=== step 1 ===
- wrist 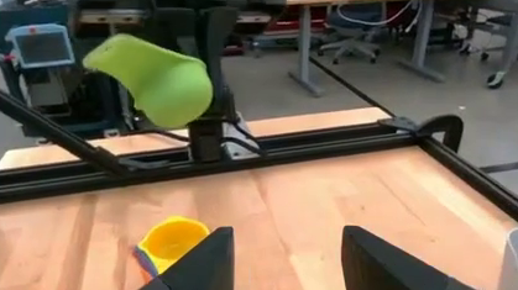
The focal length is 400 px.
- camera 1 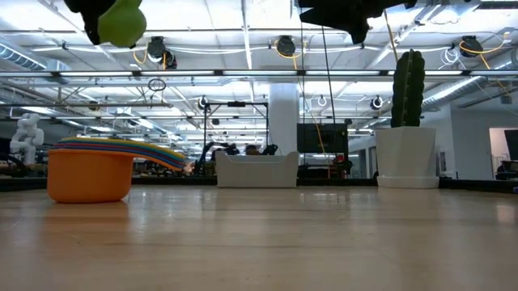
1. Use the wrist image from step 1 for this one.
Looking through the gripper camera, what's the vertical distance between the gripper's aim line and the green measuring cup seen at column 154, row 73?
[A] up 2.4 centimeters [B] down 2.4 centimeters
A
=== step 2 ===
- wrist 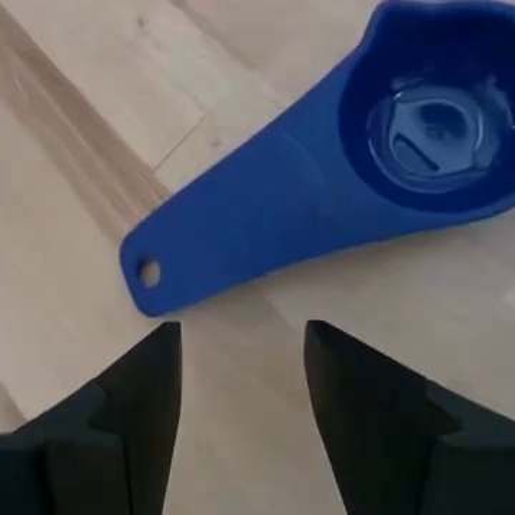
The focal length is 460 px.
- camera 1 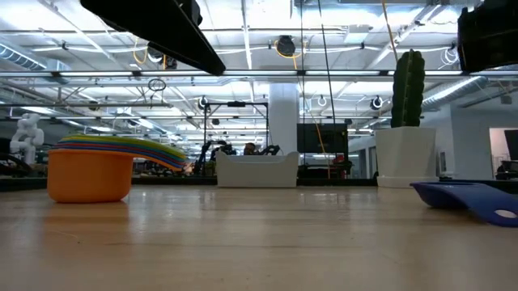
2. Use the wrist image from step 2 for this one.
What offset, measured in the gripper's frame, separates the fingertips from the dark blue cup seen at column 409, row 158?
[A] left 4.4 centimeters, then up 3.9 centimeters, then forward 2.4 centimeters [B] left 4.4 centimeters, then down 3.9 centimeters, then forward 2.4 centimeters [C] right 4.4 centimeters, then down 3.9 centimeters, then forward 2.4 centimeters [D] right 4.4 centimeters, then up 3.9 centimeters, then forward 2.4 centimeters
D
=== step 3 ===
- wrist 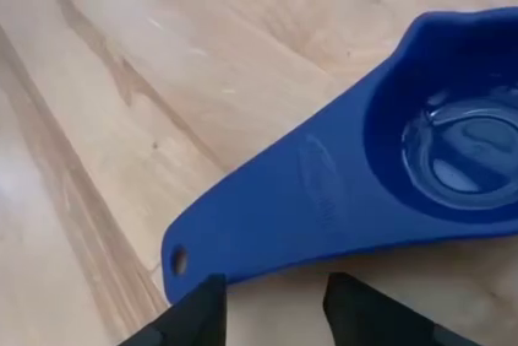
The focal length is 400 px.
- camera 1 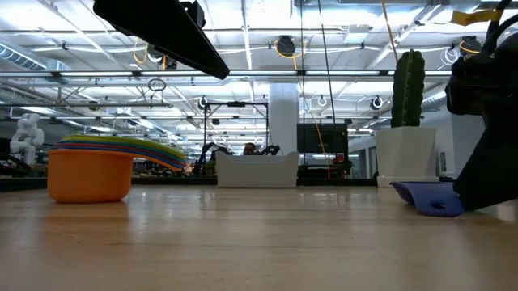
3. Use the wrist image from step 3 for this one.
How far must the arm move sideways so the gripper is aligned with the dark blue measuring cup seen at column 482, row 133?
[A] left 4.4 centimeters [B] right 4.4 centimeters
B
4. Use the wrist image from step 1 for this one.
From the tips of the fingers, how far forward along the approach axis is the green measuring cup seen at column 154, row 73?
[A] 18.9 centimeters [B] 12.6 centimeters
A
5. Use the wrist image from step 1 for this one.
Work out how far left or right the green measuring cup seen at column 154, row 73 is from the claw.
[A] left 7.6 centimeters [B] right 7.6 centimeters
A
